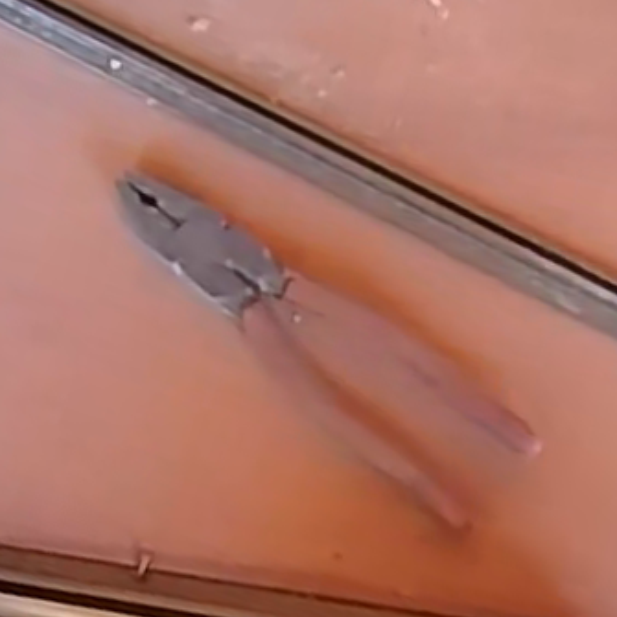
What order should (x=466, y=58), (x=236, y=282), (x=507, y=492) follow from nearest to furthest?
(x=507, y=492) → (x=236, y=282) → (x=466, y=58)

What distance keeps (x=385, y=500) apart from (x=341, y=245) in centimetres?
10.7

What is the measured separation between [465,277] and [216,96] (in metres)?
0.144

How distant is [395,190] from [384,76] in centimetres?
6.5

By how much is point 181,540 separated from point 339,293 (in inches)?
4.34

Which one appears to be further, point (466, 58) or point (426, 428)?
point (466, 58)

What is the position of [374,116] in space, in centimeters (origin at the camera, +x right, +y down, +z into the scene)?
(2.9, -8.3, 52.8)

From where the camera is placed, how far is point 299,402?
0.452 metres

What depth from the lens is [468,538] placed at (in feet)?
1.396

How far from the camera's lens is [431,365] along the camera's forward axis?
1.487 feet

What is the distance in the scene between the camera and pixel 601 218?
0.494 m

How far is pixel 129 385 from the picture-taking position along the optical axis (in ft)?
1.532

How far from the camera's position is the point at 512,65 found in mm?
538

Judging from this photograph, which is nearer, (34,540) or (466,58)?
(34,540)

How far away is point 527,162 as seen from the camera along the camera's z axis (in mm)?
510

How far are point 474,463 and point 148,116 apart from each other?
8.33 inches

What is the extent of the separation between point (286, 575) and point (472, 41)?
255 millimetres

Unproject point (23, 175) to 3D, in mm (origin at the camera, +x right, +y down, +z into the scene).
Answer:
(-119, -56, 518)

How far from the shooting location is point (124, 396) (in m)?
0.465

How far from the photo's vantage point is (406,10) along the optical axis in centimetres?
55.7

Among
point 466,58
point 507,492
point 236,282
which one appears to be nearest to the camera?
point 507,492

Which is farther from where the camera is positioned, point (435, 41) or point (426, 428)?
point (435, 41)

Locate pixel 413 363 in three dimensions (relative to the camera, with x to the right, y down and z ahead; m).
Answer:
(0.039, 0.020, 0.455)
